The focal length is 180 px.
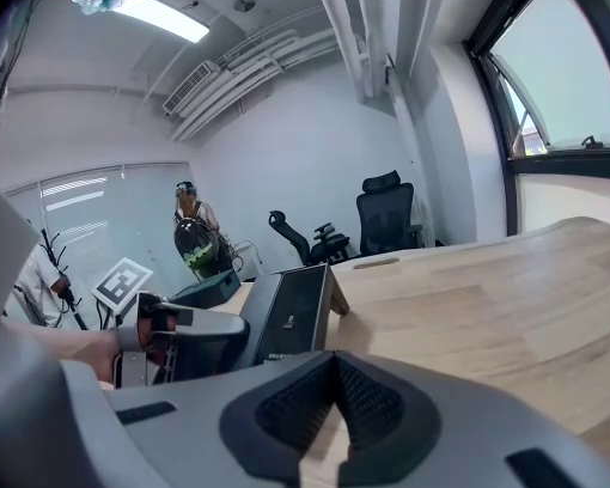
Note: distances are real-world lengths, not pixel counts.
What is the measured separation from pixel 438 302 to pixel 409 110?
1992 millimetres

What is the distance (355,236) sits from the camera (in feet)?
7.24

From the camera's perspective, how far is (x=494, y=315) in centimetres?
13.0

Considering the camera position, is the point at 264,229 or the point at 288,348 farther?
the point at 264,229

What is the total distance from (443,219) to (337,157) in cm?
137.4

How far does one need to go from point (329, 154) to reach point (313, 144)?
0.786ft

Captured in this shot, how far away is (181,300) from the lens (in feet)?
1.71

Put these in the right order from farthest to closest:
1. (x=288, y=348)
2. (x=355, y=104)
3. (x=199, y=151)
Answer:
(x=199, y=151) → (x=355, y=104) → (x=288, y=348)

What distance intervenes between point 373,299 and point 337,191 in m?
2.03

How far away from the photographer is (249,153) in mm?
2428

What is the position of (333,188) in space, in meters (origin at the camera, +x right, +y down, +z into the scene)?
(0.330, -0.682, 2.152)

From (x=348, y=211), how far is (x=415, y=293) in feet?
6.59

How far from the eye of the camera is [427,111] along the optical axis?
45.65 inches

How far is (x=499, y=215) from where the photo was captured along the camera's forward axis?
2.482 ft

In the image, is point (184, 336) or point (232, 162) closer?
point (184, 336)

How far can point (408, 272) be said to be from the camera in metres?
0.31

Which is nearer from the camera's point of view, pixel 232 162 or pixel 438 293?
pixel 438 293

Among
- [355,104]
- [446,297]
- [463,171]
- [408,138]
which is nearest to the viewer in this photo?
[446,297]

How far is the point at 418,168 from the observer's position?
138.5 centimetres

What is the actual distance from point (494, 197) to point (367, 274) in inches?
45.25

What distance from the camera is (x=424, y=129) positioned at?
138.1cm

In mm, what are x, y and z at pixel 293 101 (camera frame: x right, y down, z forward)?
(-195, -1812, 2025)

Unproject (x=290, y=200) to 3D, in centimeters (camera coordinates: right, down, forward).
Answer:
(-20.2, -57.7, 239.6)
